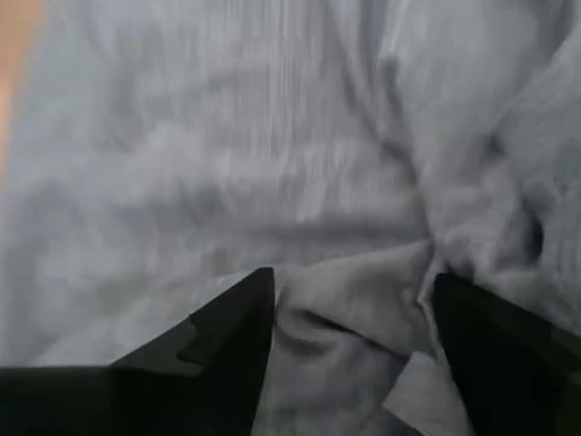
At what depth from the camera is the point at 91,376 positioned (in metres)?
0.036

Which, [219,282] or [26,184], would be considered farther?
[26,184]

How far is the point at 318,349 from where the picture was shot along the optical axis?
0.376 feet

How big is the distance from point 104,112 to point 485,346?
0.512 feet

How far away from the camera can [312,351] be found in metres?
0.115

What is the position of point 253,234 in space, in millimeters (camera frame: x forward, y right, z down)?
(134, -12, 6)

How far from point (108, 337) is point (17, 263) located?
5.0 cm

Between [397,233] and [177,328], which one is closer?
[177,328]

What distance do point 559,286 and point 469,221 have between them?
30 mm

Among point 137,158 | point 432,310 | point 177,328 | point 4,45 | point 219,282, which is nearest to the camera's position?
point 177,328

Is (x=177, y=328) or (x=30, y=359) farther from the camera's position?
(x=30, y=359)

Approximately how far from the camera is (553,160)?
0.273 feet

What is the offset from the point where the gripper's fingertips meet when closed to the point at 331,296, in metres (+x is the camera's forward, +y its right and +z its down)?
(0.006, -0.007, 0.003)

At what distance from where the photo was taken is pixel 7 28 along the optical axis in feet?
0.602

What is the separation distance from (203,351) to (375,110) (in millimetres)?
94

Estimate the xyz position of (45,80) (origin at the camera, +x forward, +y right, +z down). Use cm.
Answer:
(17.1, -10.2, -5.7)

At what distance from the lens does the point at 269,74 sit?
0.144 meters

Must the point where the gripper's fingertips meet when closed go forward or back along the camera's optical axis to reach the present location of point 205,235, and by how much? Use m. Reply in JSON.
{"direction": "forward", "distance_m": 0.032}

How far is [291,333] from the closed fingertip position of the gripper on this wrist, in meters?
0.025

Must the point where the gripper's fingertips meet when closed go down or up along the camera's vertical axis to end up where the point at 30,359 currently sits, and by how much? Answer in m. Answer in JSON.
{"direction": "down", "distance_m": 0.031}

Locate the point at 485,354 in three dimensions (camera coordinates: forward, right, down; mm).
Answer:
(77, 40, 28)

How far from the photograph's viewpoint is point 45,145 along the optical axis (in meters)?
0.163

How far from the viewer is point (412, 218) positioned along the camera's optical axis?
116 mm

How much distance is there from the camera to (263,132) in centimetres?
14.0

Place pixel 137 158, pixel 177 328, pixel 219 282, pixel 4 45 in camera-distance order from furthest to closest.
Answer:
pixel 4 45
pixel 137 158
pixel 219 282
pixel 177 328

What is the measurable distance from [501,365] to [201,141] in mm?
118

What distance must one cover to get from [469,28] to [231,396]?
0.399ft
